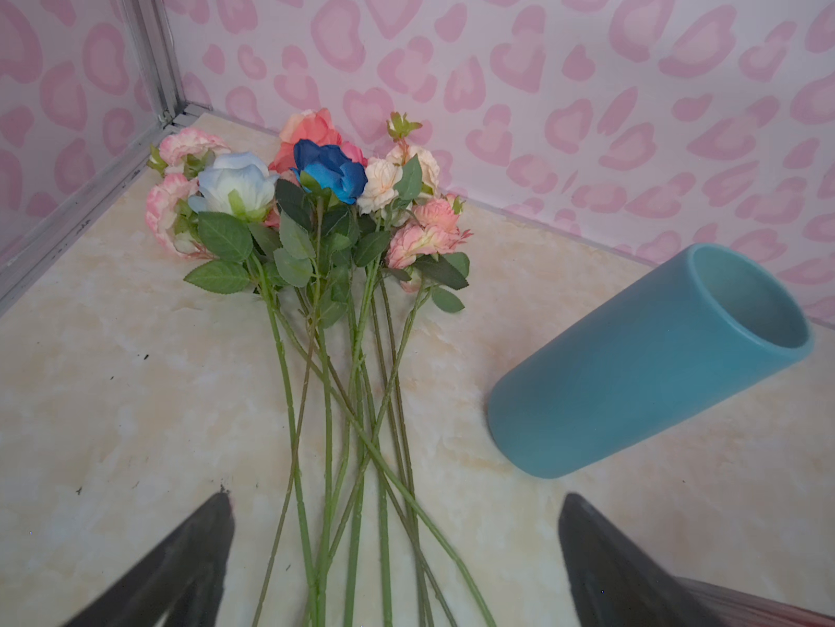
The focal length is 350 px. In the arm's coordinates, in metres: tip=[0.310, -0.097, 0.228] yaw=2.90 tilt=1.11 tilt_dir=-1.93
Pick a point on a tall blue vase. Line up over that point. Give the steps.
Tall blue vase: at (706, 325)
Going straight down, the gripper lands at: (321, 563)
Gap right in the picture ~ 0.161 m
Gap up in the picture ~ 0.082 m
Picture right, in the arm's axes = (cos(yaw), sin(yaw)) = (cos(2.90), sin(2.90)) = (-0.971, 0.239)
Picture up, in the arm's axes = (-sin(yaw), cos(yaw)) = (-0.239, -0.971)
Move = gap right * picture right + gap up * picture up = 0.161 * (-0.971, 0.239) + 0.082 * (-0.239, -0.971) = (-0.176, -0.041) m
New position = tip + move = (0.310, -0.097) + (-0.176, -0.041) = (0.134, -0.138) m
Length of the move = sqrt((-0.176)**2 + (-0.041)**2) = 0.181 m
Already lined up (within 0.02 m)? 0.181 >= 0.02, so no
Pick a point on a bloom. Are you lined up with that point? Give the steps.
Bloom: at (382, 171)
Going straight down, the gripper lands at: (321, 563)
Gap right in the picture ~ 0.023 m
Gap up in the picture ~ 0.336 m
Picture right, in the arm's axes = (cos(yaw), sin(yaw)) = (cos(2.90), sin(2.90)) = (-0.971, 0.239)
Picture up, in the arm's axes = (-sin(yaw), cos(yaw)) = (-0.239, -0.971)
Move = gap right * picture right + gap up * picture up = 0.023 * (-0.971, 0.239) + 0.336 * (-0.239, -0.971) = (-0.103, -0.321) m
New position = tip + move = (0.310, -0.097) + (-0.103, -0.321) = (0.207, -0.418) m
Length of the move = sqrt((-0.103)**2 + (-0.321)**2) = 0.337 m
Lined up (within 0.02 m)? 0.337 >= 0.02, so no
